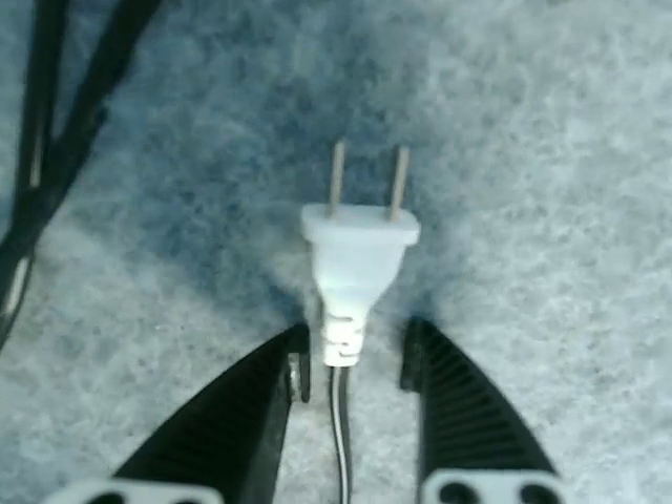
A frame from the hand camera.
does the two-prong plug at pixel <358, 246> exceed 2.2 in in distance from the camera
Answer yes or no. Yes.
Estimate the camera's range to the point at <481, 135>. The point at <481, 135> has a depth from the camera of 4.2 in.
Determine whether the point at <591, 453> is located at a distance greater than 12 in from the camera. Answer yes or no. No.
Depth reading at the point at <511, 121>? Along the camera's viewing axis, the point at <511, 121> is 4.2 in out.
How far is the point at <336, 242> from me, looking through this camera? Relative to the camera, the point at <336, 242> sits at a depth of 4.3 in.
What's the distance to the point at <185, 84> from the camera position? The camera is separated from the point at <185, 84> by 4.1 in.
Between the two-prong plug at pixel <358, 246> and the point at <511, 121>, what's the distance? A string stretched from the two-prong plug at pixel <358, 246> to the point at <511, 121> would measure 1.7 in.
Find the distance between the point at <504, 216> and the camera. Seen from the camera, the point at <504, 216> lies at a depth of 4.5 in.
